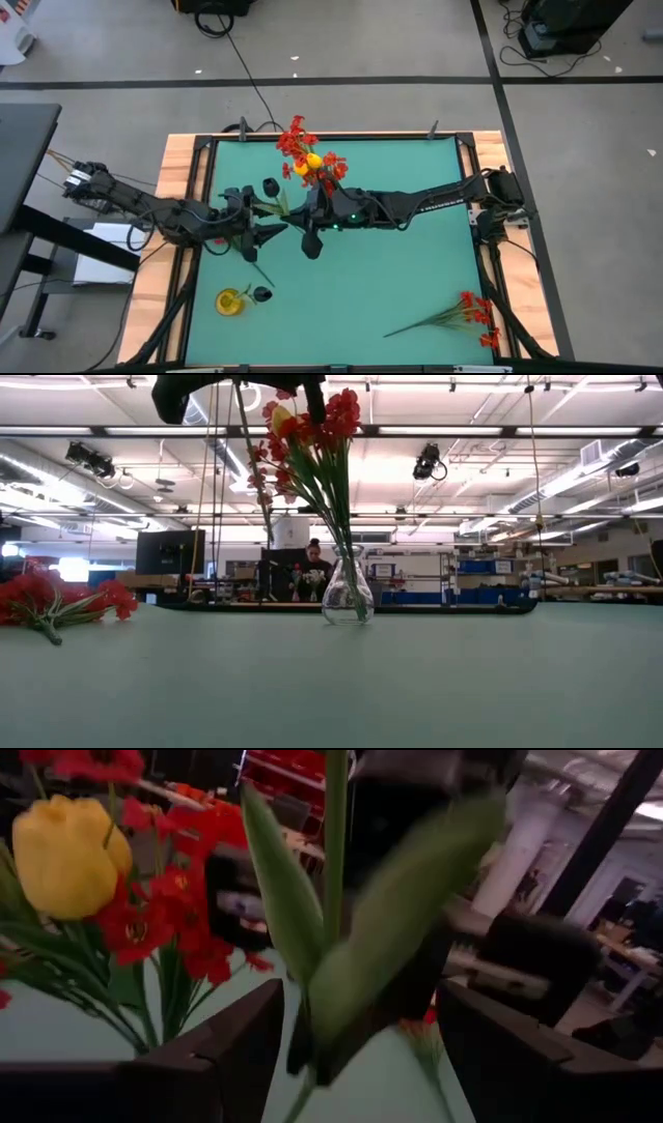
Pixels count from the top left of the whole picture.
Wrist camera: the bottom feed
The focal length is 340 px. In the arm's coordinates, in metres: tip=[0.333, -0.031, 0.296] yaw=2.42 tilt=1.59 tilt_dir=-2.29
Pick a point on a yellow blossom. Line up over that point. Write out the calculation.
Yellow blossom: pixel (62, 854)
Going straight down, the gripper lands at: (352, 1023)
Gap right in the image ~ -0.123 m
Gap up in the image ~ 0.036 m
Image right, in the arm's axes = (cos(yaw), sin(yaw)) = (cos(2.42), sin(2.42)) = (-0.751, 0.661)
Image up, in the arm's axes = (-sin(yaw), cos(yaw)) = (-0.661, -0.751)
Move = gap right * image right + gap up * image up = -0.123 * (-0.751, 0.661) + 0.036 * (-0.661, -0.751) = (0.069, -0.108) m
Goal = tip + move = (0.333, -0.031) + (0.069, -0.108) = (0.402, -0.139) m
Distance to move = sqrt(0.069**2 + (-0.108)**2) = 0.128 m
Already lined up (within 0.02 m)? 0.128 >= 0.02, so no
